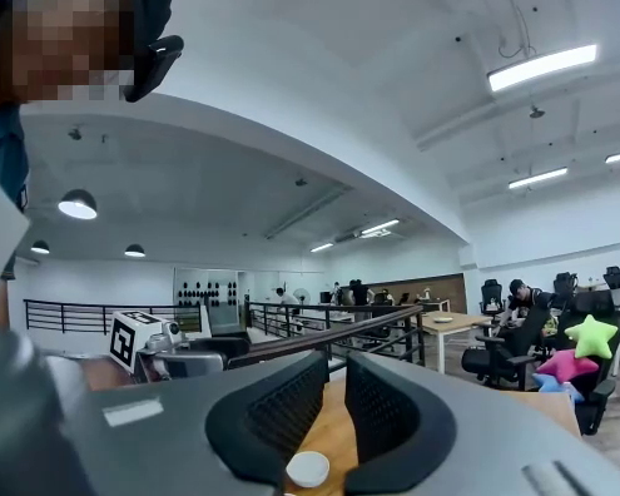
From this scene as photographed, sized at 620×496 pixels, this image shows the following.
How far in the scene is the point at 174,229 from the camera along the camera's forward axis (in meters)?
5.948

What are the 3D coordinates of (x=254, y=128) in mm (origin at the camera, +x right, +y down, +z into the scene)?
(-347, -723, 1061)

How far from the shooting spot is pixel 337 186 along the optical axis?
13.792 ft

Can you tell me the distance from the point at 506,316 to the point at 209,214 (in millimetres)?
7253

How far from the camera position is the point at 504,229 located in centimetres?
346.6

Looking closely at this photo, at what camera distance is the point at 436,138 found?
251.1cm

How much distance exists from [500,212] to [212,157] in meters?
6.872

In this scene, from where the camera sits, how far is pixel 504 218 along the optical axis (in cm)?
346.9

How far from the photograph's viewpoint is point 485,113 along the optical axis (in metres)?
1.798

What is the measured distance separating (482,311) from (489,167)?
11.608 ft

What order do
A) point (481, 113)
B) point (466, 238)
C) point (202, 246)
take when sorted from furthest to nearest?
point (202, 246)
point (466, 238)
point (481, 113)

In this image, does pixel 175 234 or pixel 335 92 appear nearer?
pixel 335 92

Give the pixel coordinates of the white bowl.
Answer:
(307, 467)

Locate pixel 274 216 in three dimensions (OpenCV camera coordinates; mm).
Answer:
(-1109, -1006, 6006)

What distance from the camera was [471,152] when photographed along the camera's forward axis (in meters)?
2.738

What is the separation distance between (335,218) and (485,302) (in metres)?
4.987

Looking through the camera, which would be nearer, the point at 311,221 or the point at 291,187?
the point at 291,187

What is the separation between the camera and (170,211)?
5.276m
